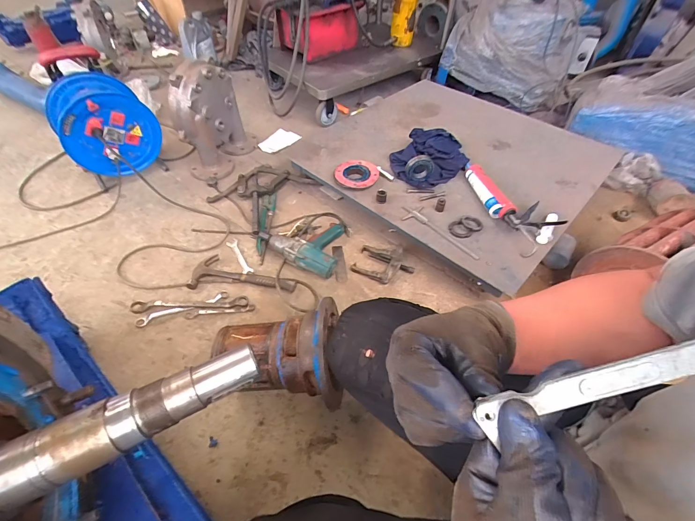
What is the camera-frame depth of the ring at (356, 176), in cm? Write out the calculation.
Edges: (333, 174), (379, 174)
Real size across the line of sight ≈ 16.5 cm
Apparent size = 379 - 333 = 46 px
Focal length ≈ 330 px
Distance from the camera = focal length · real size / apparent size = 330 · 16.5 / 46 = 118.4 cm
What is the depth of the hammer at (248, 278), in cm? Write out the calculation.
Edges: (189, 281), (297, 285)
Real size across the line of sight ≈ 33.4 cm
Apparent size = √((297 - 189)² + (285 - 281)²) = 108 px
Distance from the camera = focal length · real size / apparent size = 330 · 33.4 / 108 = 102.1 cm
